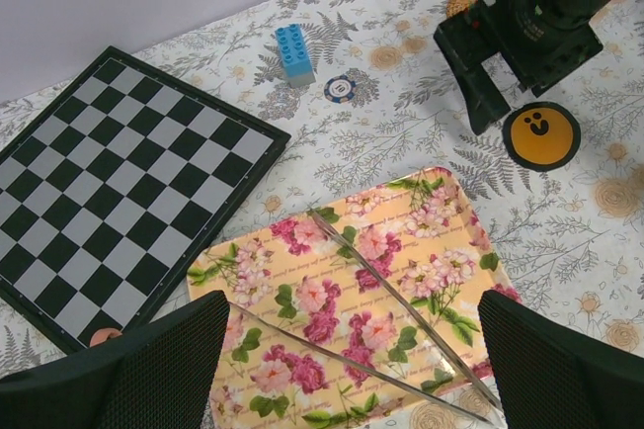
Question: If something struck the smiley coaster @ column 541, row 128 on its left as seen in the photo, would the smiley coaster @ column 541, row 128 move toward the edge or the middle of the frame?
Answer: the edge

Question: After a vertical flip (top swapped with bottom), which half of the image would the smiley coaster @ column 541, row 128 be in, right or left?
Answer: right

